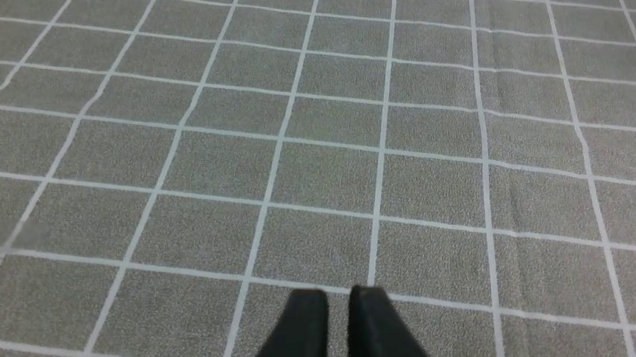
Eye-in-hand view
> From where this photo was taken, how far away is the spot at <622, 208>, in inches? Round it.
Around 12 inches.
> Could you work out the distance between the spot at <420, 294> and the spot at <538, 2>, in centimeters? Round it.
Around 24 centimeters.
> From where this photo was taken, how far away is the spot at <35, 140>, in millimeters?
The camera is 307 millimeters from the spot at <35, 140>.
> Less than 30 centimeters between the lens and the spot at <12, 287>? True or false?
True
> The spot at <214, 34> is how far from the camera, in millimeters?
376 millimeters.
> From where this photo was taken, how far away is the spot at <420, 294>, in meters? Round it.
Close to 0.26 meters.
